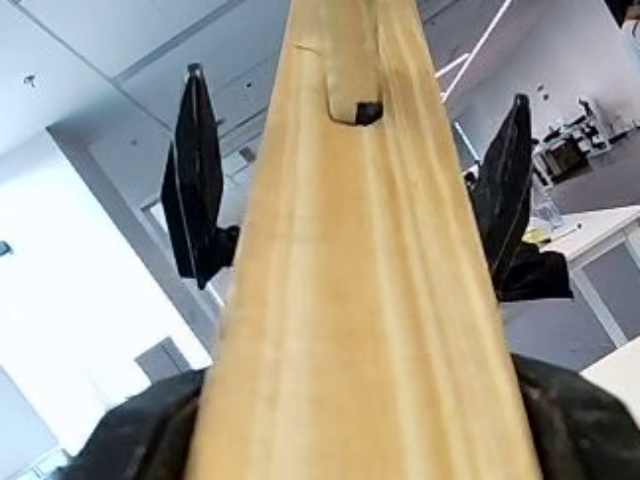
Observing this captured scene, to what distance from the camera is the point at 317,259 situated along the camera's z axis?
90 mm

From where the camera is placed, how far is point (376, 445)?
0.068 meters

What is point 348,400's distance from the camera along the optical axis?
7.3 cm

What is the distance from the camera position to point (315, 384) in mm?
75

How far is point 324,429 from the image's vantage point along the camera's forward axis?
7.1 centimetres

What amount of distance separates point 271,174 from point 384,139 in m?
0.021

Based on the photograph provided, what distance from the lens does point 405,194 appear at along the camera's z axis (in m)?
0.098

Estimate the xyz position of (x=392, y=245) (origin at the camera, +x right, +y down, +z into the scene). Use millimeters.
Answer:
(11, 1, 91)

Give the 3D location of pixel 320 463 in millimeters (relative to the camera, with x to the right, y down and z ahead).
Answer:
(0, 26, 68)

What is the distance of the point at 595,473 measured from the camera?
62 mm

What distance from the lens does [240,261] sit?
91mm

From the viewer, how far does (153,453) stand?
71 millimetres

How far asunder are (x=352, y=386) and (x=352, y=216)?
31 mm

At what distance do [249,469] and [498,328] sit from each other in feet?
0.126

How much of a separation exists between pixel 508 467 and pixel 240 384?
0.113 ft

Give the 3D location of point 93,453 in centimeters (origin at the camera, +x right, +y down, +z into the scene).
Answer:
(-2.6, 2.5, 7.1)
